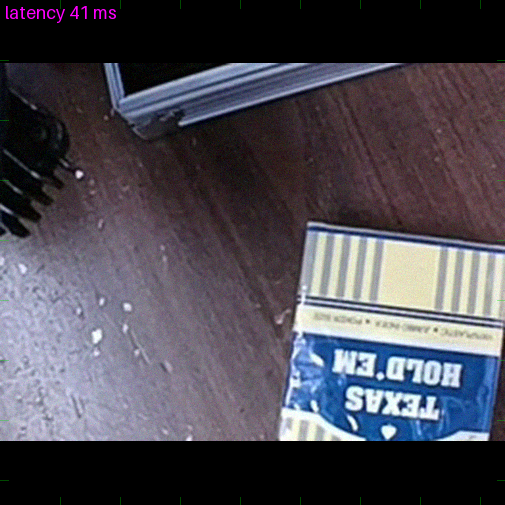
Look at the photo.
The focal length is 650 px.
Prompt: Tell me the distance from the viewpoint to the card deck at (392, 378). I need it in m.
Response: 0.191

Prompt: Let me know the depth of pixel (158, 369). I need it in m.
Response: 0.224

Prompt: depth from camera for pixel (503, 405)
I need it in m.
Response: 0.204

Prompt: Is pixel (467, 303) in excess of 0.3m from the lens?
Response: no

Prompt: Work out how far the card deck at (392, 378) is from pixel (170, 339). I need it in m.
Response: 0.079

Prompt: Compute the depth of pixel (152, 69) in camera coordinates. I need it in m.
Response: 0.217

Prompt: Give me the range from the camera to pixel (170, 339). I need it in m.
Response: 0.225

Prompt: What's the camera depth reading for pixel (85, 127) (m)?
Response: 0.244

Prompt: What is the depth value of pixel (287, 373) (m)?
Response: 0.217

